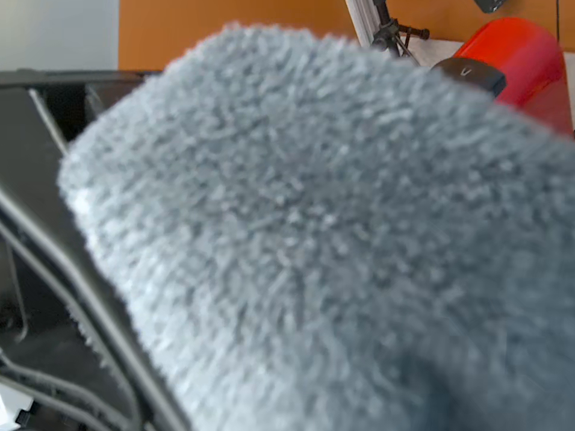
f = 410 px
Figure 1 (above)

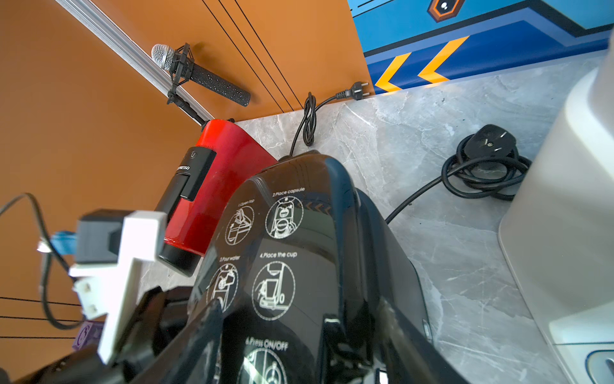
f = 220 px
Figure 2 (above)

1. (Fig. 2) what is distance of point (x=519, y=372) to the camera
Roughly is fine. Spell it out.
twenty centimetres
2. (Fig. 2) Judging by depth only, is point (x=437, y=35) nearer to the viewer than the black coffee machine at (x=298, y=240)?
no
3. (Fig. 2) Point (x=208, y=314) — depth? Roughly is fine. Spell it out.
eight centimetres
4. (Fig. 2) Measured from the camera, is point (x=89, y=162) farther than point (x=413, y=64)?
yes
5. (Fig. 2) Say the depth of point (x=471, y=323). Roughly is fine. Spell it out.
twenty-three centimetres
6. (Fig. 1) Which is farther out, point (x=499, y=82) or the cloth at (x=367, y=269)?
point (x=499, y=82)
